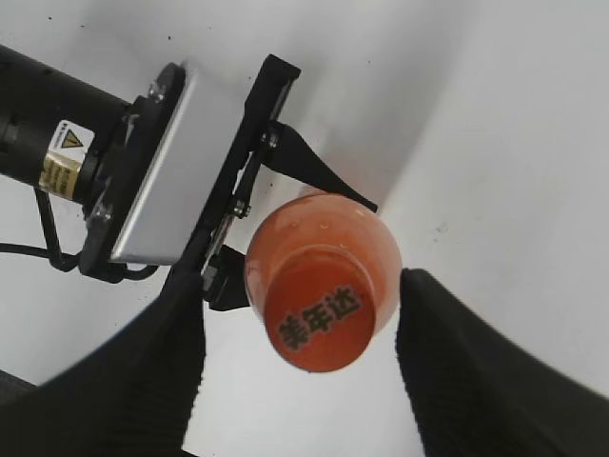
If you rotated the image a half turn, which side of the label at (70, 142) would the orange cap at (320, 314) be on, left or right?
Left.
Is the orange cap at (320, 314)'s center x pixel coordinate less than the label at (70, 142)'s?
No.
